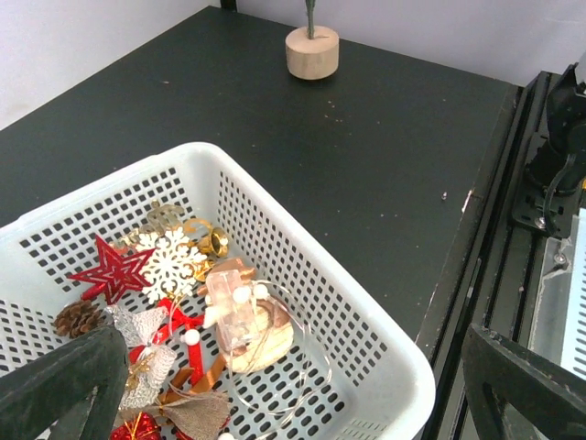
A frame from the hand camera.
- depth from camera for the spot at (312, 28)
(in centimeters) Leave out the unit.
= 63.7
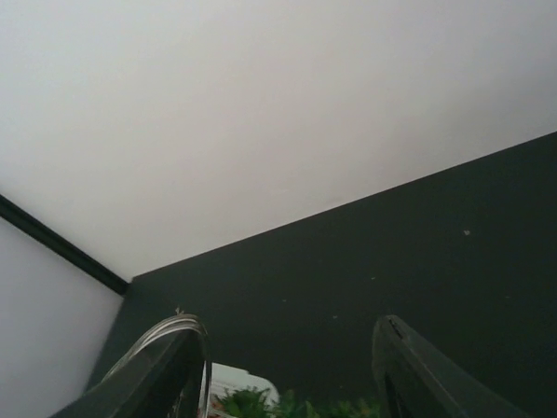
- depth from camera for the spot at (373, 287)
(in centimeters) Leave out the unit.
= 54.9
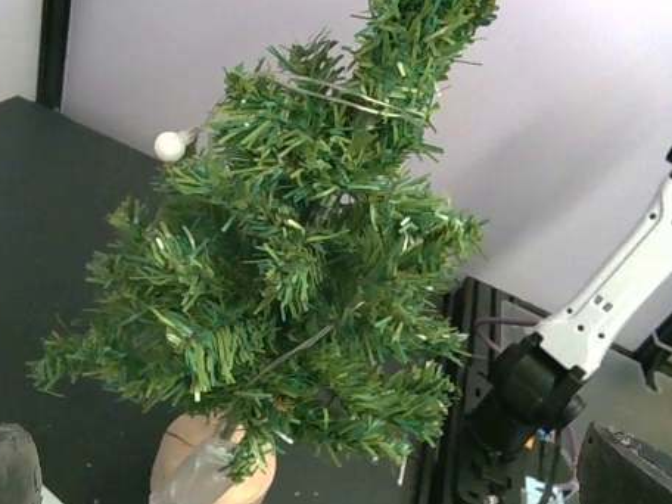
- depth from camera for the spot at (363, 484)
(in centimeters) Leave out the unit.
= 55.0
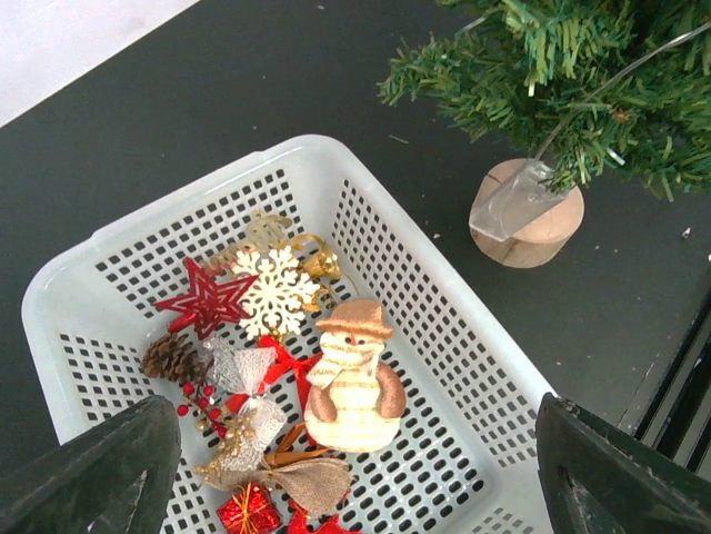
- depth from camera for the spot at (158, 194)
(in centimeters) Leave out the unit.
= 46.5
